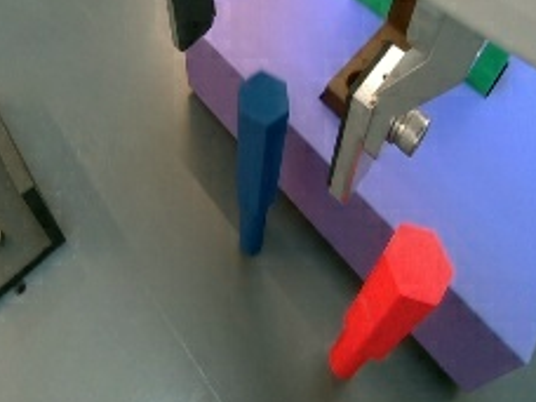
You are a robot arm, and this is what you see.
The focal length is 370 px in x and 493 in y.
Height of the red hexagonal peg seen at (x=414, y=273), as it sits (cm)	9.9
